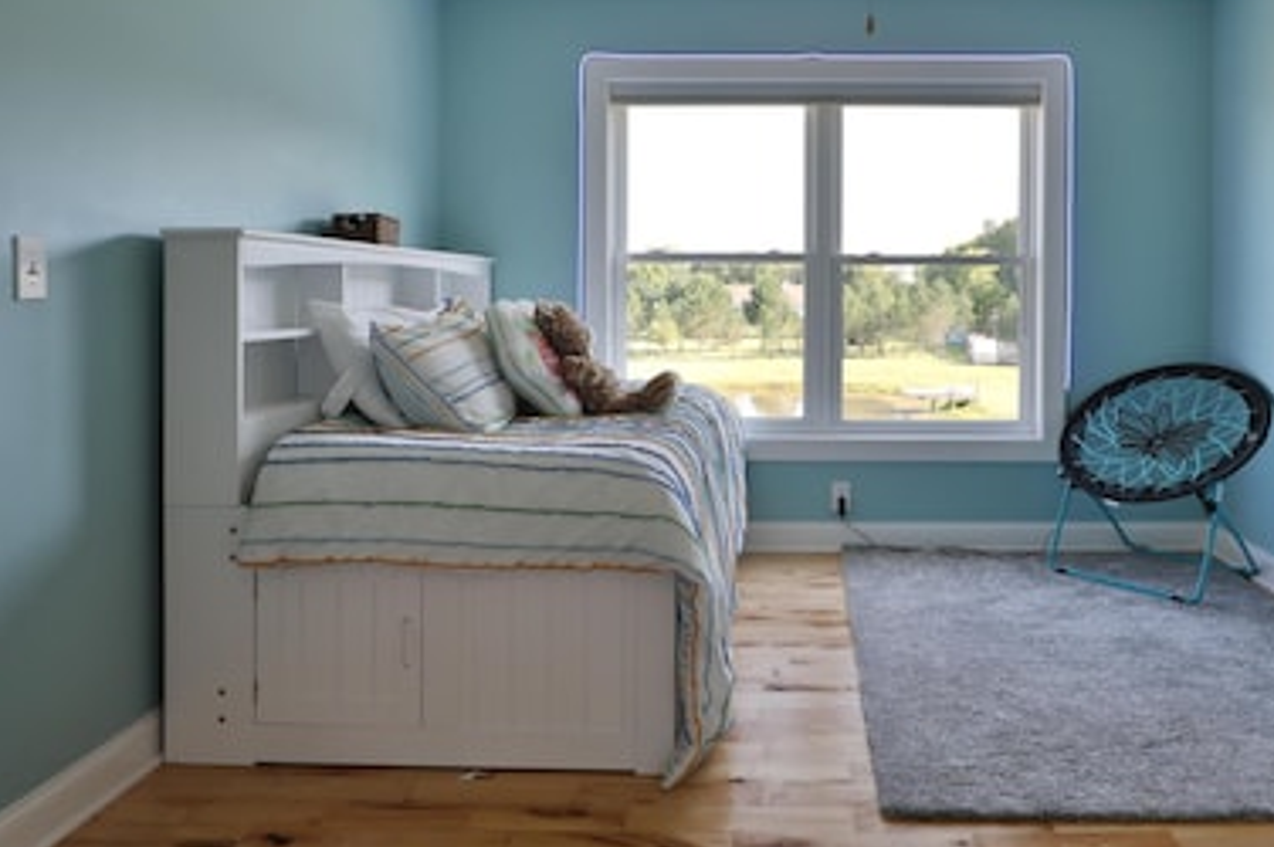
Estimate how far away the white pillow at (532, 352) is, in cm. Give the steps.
Endpoints: (501, 301), (553, 418)
True span ≈ 38.4 cm
Apparent span = √((553 - 501)² + (418 - 301)²) = 128 px
Focal length ≈ 1040 px
Depth = focal length · true span / apparent span = 1040 · 38.4 / 128 = 312.0 cm
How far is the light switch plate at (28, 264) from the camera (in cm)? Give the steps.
Endpoints: (29, 235), (31, 301)
True span ≈ 12.6 cm
Apparent span = √((31 - 29)² + (301 - 235)²) = 66 px
Depth = focal length · true span / apparent span = 1040 · 12.6 / 66 = 198.5 cm
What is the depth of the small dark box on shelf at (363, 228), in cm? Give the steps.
Endpoints: (327, 222), (401, 230)
True span ≈ 23.5 cm
Apparent span = √((401 - 327)² + (230 - 222)²) = 74 px
Depth = focal length · true span / apparent span = 1040 · 23.5 / 74 = 330.3 cm
